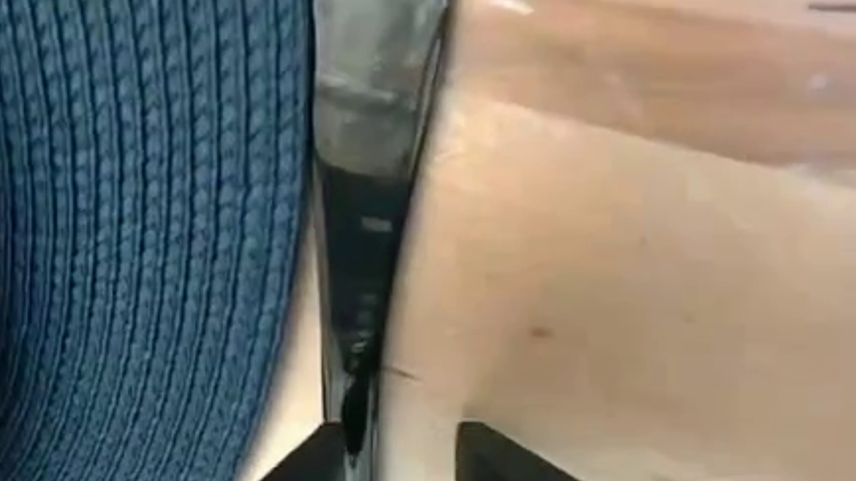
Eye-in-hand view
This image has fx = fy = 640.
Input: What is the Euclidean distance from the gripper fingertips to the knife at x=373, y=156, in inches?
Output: 1.9 inches.
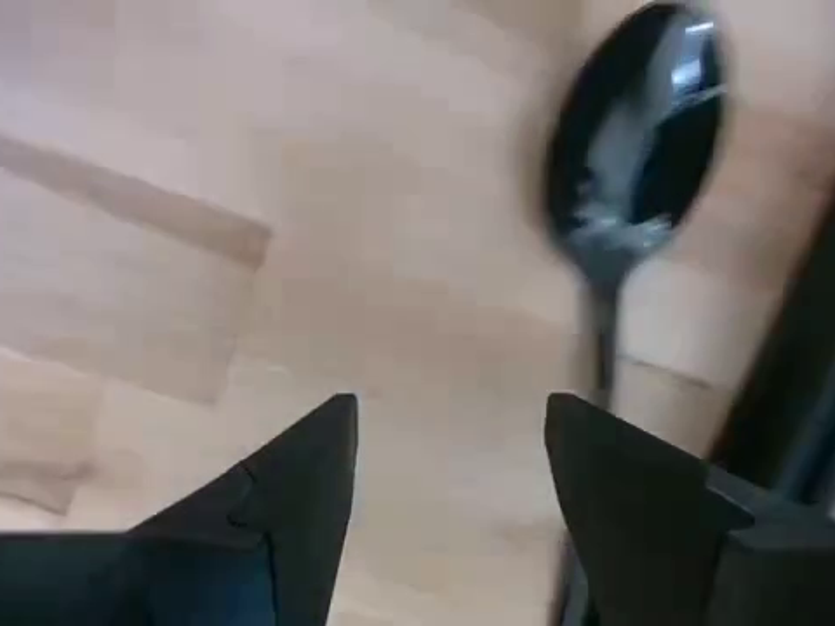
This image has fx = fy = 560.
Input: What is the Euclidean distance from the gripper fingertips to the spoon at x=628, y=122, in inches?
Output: 2.8 inches.
